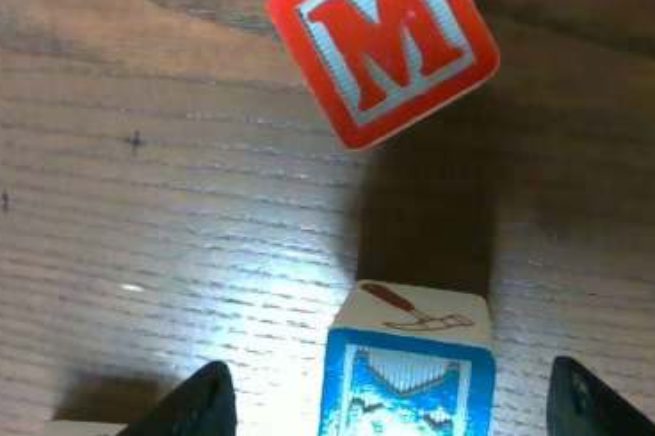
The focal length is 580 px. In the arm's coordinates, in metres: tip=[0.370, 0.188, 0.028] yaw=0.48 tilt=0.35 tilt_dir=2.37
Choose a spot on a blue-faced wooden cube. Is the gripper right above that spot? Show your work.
Blue-faced wooden cube: pixel (408, 367)
Spot straight below the gripper: (384, 391)
Offset right in the image ≈ 0.004 m
Offset up in the image ≈ 0.005 m
Image right, in the arm's axes = (cos(yaw), sin(yaw)) = (cos(0.48), sin(0.48)) = (0.887, 0.462)
Image up, in the arm's axes = (-sin(yaw), cos(yaw)) = (-0.462, 0.887)
Move = offset right * image right + offset up * image up = 0.004 * (0.887, 0.462) + 0.005 * (-0.462, 0.887) = (0.001, 0.006) m
New position = tip + move = (0.370, 0.188) + (0.001, 0.006) = (0.371, 0.194) m
Length of the move = sqrt(0.001^2 + 0.006^2) = 0.006 m
Lined up (within 0.02 m)? 0.006 < 0.02, so yes
